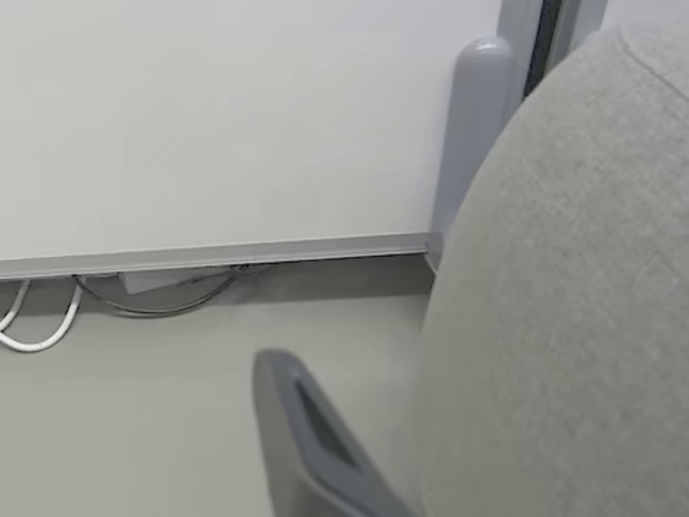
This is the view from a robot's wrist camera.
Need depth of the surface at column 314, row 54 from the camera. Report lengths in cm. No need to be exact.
56 centimeters, roughly.

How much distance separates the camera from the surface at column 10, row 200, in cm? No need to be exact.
Approximately 57 centimeters.

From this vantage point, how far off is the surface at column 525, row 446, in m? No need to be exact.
Its depth is about 0.25 meters.

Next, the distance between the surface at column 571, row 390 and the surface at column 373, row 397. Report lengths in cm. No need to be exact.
Roughly 39 centimeters in a straight line.

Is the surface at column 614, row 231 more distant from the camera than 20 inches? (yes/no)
no

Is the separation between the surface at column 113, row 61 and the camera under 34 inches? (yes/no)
yes

